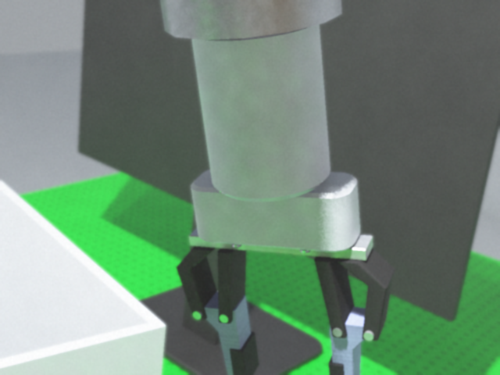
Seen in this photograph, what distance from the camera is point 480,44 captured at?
62.4 cm

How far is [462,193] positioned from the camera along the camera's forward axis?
0.66 meters

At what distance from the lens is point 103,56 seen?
3.157ft

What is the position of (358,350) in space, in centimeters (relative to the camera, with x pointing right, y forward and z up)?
(5.4, 37.5, -8.1)

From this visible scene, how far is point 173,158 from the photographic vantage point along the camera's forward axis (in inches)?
35.61

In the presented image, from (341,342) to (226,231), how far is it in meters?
0.08

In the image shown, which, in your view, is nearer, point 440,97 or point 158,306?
point 440,97

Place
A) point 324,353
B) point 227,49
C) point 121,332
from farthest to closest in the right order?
1. point 324,353
2. point 121,332
3. point 227,49

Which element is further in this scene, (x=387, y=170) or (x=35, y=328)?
(x=387, y=170)

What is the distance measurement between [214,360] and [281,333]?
109mm

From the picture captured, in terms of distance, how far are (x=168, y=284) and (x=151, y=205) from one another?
29.7 cm

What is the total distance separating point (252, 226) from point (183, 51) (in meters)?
0.55

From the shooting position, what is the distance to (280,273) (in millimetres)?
1097

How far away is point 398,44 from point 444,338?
1.476ft

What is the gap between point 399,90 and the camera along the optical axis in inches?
26.86

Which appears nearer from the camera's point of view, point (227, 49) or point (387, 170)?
point (227, 49)

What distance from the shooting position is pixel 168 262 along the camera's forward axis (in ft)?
3.57

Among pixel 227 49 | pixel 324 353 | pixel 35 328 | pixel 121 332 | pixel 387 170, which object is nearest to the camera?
pixel 227 49

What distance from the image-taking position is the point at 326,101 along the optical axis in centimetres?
73.8

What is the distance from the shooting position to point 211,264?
850mm

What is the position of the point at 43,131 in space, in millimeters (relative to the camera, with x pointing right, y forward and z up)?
(-1050, 3853, 284)

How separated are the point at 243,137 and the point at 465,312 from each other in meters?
0.81

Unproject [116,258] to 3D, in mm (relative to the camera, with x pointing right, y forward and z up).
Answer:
(-191, 1083, -101)
